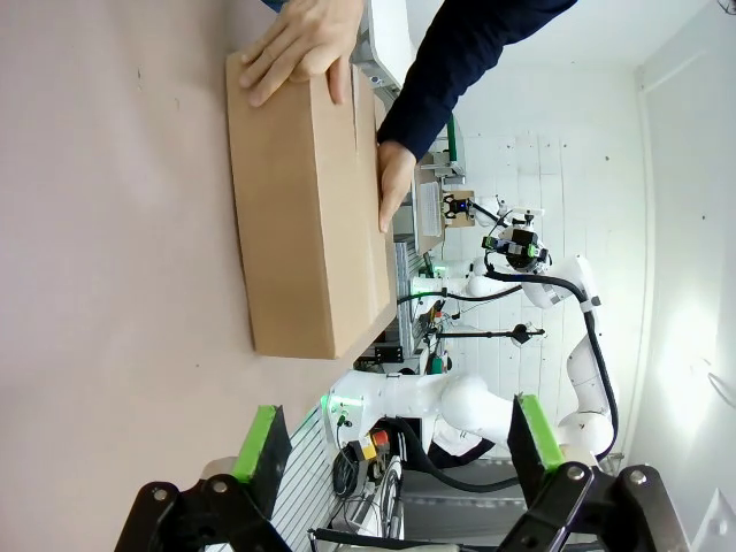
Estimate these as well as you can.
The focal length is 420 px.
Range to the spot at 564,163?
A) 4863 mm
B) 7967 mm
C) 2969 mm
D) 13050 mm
C
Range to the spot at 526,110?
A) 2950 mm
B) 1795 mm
A
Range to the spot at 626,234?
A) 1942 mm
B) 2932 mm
B
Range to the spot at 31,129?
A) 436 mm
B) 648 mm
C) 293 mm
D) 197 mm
D
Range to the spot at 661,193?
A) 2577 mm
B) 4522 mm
A
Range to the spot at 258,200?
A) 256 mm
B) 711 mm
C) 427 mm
C
